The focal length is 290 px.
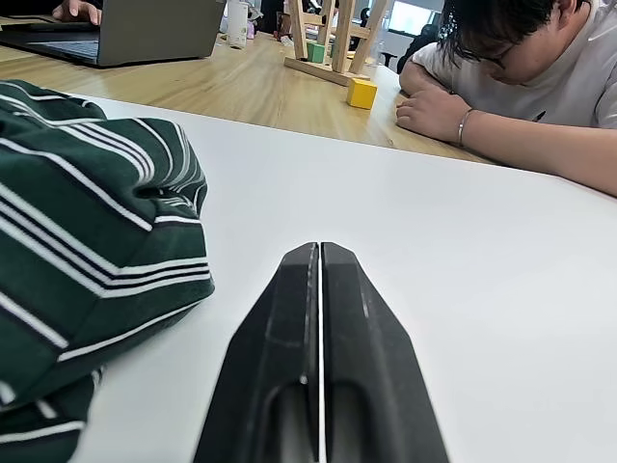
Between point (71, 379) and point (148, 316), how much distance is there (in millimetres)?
31

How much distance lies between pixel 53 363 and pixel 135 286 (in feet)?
0.112

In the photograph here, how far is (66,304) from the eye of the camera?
0.095 metres

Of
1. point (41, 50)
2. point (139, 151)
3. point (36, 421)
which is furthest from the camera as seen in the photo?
point (41, 50)

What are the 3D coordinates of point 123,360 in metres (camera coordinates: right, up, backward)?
(-0.072, -0.044, -0.116)

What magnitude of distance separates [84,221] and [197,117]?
0.868 feet

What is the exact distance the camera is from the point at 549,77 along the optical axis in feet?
1.718

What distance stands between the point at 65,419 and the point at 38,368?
0.022 m

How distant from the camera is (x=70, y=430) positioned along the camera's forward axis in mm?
93

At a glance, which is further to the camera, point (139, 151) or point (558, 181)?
point (558, 181)

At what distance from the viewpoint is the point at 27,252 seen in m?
0.087

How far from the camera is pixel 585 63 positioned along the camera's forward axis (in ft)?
1.605

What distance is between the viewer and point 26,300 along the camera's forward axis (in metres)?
0.084

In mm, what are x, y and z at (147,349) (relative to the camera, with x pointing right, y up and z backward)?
(-66, -43, -123)

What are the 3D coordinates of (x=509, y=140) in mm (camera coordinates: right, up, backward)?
(312, 165, -450)

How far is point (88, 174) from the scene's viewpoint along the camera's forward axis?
10.5 cm

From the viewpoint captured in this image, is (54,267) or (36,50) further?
(36,50)

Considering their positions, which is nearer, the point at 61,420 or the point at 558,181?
the point at 61,420

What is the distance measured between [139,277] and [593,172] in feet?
1.790

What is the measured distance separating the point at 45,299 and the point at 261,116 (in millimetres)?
364

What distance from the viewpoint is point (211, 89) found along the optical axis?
430 millimetres

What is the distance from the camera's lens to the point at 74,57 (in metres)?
0.394

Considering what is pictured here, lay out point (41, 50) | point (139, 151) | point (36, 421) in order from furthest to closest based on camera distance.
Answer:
point (41, 50) > point (139, 151) > point (36, 421)
